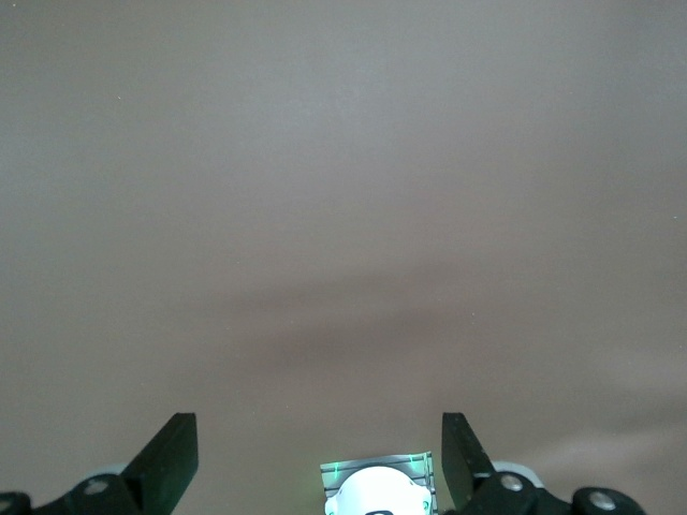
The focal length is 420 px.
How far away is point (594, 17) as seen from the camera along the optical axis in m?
0.57

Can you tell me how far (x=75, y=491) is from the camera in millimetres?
101

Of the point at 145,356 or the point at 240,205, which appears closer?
the point at 240,205

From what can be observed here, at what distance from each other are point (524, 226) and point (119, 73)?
629 mm

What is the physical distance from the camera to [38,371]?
2.213 feet

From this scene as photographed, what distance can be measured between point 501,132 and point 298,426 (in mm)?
570

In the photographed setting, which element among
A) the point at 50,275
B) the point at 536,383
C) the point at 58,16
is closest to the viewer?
the point at 58,16

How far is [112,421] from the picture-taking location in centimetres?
69.8

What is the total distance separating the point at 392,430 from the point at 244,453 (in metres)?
0.26

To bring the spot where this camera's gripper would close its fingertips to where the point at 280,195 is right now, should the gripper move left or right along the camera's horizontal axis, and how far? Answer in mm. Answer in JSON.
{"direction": "left", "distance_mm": 88}

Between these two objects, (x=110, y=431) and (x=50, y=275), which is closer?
(x=50, y=275)

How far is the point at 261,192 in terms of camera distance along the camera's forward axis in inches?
24.28

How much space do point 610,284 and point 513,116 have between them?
31.2 centimetres

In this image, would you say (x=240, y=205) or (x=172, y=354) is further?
(x=172, y=354)

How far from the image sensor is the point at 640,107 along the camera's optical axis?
1.968 feet

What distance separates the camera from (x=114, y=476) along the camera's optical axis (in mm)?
107

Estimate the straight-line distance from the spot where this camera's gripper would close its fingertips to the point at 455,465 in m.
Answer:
0.06

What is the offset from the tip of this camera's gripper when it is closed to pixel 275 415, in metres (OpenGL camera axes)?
(-0.110, -0.197, -0.537)

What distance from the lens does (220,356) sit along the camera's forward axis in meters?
0.68

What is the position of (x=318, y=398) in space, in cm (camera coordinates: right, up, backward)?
(-4.8, -22.8, -69.5)

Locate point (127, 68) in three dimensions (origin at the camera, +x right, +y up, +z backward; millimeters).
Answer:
(-306, 270, -574)

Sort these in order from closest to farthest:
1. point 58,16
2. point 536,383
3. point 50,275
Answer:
point 58,16 → point 50,275 → point 536,383

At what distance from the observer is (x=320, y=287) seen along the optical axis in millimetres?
651

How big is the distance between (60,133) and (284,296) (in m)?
0.40

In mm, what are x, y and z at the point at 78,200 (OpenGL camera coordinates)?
(-399, 92, -614)

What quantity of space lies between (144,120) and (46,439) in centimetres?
56.3

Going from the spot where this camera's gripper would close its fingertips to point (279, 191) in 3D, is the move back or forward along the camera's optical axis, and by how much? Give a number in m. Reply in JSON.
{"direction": "forward", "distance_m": 0.452}
